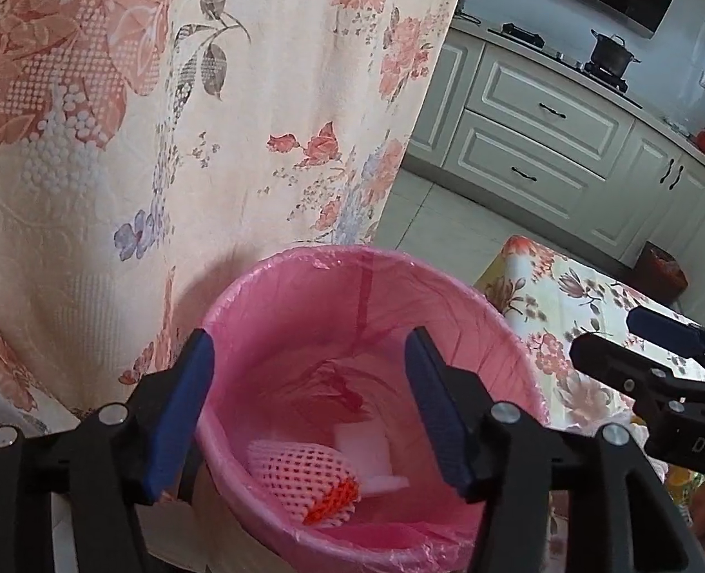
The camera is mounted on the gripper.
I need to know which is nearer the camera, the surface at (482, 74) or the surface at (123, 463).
the surface at (123, 463)

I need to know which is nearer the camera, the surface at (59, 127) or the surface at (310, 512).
the surface at (59, 127)

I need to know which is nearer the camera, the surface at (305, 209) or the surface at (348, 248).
the surface at (348, 248)

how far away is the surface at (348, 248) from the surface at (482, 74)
154.1 cm

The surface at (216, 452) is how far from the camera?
17.9 cm

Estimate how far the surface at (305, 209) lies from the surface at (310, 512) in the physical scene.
27.2 cm

